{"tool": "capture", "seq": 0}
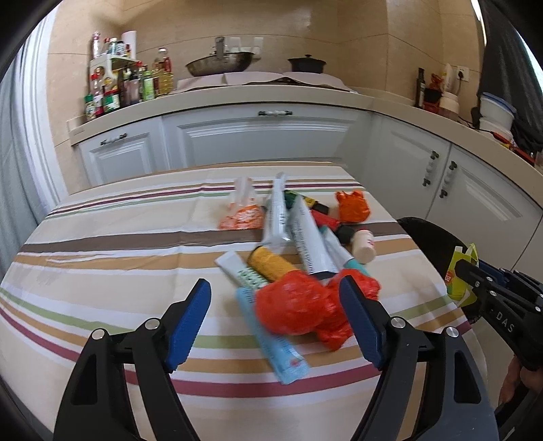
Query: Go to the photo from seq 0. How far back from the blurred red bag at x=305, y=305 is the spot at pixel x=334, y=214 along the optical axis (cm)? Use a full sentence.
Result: Along the depth axis, the spot at pixel x=334, y=214 lies beyond the blurred red bag at x=305, y=305 by 16.5 cm.
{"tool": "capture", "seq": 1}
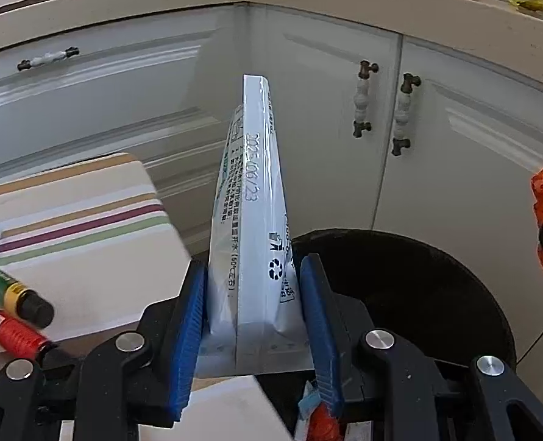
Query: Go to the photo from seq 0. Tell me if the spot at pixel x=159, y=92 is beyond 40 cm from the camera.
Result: yes
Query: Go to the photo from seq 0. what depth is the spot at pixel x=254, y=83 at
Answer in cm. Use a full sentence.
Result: From the lens, the spot at pixel x=254, y=83 is about 59.3 cm away.
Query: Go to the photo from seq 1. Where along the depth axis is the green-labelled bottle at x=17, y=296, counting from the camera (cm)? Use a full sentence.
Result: The estimated depth of the green-labelled bottle at x=17, y=296 from the camera is 20.8 cm.
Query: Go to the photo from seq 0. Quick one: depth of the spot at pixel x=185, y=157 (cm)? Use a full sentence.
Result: Seen from the camera, the spot at pixel x=185, y=157 lies at a depth of 67.3 cm.
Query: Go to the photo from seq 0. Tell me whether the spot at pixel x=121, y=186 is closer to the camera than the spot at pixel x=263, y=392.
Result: no
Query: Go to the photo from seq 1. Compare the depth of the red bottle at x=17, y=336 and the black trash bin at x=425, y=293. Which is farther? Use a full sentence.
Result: Of the two, the red bottle at x=17, y=336 and the black trash bin at x=425, y=293, the farther is the black trash bin.
